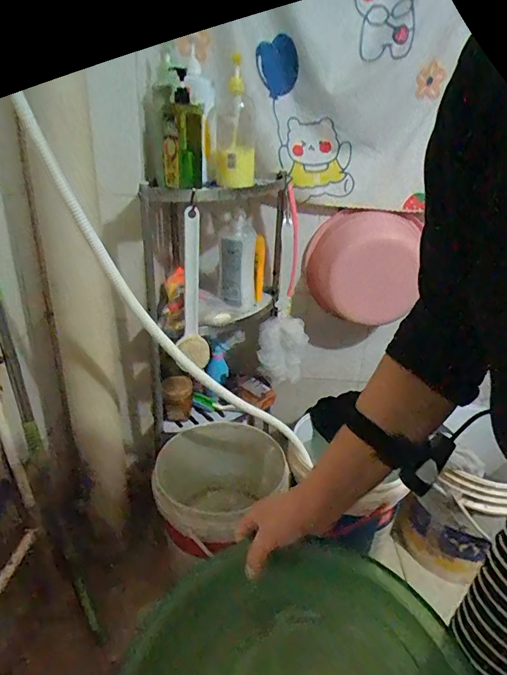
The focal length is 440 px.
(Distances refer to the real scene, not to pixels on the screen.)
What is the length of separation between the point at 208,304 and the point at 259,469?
47.0cm

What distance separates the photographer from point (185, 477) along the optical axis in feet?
3.530

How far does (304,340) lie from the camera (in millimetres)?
1195

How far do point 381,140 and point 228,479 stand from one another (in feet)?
3.129

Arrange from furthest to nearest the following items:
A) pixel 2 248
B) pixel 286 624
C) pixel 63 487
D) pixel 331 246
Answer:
pixel 331 246 > pixel 63 487 > pixel 2 248 > pixel 286 624

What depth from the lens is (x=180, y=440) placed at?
1067mm

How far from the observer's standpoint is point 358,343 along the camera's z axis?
55.66 inches

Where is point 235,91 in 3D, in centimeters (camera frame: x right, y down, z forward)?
(-3.8, -51.5, 91.7)

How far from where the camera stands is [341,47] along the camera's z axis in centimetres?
104.5

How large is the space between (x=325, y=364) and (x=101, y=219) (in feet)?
2.615

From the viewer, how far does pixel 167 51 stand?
900 mm

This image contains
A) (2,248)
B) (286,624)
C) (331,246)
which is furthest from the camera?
(331,246)

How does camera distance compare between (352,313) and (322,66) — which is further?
(352,313)

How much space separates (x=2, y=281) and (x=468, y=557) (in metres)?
1.195

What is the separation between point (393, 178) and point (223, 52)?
513mm

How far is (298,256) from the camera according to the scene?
1.193m

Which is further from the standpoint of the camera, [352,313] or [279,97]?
[352,313]

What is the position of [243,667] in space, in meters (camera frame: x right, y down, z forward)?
(-0.012, 0.412, 0.546)

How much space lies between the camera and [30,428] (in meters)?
0.936

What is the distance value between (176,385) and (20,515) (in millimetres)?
448

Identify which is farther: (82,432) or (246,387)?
(246,387)

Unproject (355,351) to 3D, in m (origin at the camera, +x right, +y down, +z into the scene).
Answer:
(0.329, 0.046, 1.417)

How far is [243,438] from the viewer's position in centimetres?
116.4
